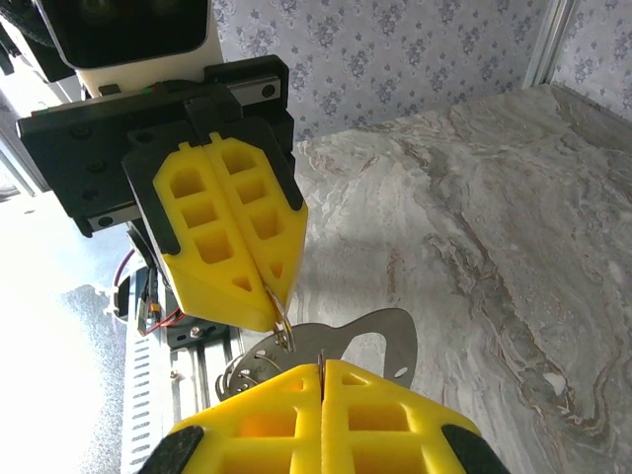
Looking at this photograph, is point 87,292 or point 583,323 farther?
point 87,292

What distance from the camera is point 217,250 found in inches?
4.94

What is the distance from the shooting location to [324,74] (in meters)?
0.70

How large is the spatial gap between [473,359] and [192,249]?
36.7 centimetres

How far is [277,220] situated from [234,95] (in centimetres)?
6.3

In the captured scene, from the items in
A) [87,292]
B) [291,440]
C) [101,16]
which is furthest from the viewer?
[87,292]

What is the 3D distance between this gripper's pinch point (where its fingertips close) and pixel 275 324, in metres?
0.03

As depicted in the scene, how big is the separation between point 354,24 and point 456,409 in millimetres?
605

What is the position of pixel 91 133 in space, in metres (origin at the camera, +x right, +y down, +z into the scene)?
(-0.076, -0.035, 0.129)

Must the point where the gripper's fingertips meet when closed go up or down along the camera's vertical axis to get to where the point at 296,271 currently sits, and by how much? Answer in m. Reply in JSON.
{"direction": "up", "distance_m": 0.024}

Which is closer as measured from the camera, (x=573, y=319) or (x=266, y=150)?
(x=266, y=150)

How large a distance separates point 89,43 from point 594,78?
2.918 ft

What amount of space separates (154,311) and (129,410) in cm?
11.7

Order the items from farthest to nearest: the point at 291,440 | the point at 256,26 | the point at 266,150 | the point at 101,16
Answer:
1. the point at 256,26
2. the point at 266,150
3. the point at 101,16
4. the point at 291,440

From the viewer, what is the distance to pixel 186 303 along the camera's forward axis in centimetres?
12.7

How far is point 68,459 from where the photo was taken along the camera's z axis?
36.7 cm

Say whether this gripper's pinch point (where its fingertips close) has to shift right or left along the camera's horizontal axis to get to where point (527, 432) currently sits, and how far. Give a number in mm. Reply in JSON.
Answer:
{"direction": "right", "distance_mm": 191}

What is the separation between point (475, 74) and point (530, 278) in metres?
0.52

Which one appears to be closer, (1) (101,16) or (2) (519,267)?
(1) (101,16)

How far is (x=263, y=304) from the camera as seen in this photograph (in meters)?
0.12

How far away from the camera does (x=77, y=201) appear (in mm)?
147

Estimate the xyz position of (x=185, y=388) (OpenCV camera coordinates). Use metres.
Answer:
(-0.140, 0.160, 0.407)

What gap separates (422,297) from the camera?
458 mm

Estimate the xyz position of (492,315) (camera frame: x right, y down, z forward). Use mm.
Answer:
(197, 88, 433)

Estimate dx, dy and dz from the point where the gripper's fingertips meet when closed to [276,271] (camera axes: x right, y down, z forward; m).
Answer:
(-0.014, -0.024, 0.033)

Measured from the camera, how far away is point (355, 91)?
73.9cm

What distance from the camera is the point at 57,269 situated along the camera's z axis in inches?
21.26
